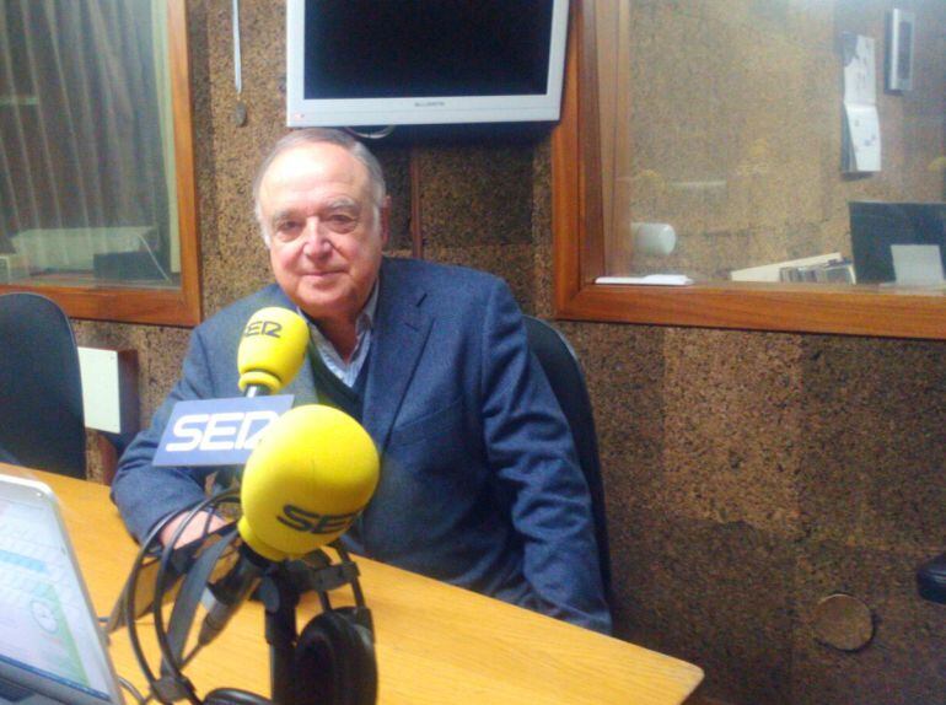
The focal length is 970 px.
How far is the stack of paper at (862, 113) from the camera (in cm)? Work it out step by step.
Endpoints: (862, 35), (862, 174)
True span ≈ 39.3 cm
Span in pixels = 174 - 35 = 139 px
Distance = focal length * true span / span in pixels = 970 * 39.3 / 139 = 274.3 cm
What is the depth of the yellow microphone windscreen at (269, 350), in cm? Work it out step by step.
Endpoints: (272, 306), (272, 394)
True span ≈ 6.9 cm
Span in pixels = 394 - 306 = 88 px
Distance = focal length * true span / span in pixels = 970 * 6.9 / 88 = 76.1 cm
